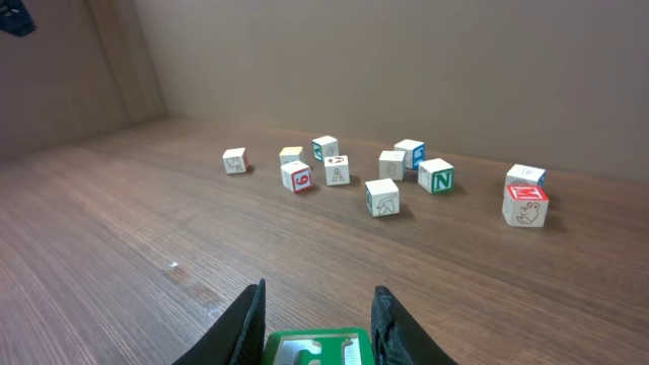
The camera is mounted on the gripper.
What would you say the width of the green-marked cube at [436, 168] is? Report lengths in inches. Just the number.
1.6
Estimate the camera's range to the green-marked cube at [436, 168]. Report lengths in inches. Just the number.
15.1
